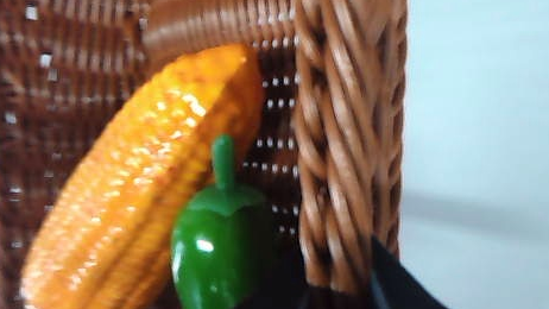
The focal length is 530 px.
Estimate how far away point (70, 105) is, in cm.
23.0
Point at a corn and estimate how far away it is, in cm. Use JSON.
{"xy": [139, 200], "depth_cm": 16.8}
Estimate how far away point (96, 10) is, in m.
0.23
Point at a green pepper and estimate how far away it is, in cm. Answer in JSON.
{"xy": [220, 246], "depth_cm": 15.3}
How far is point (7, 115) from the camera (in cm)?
21.5
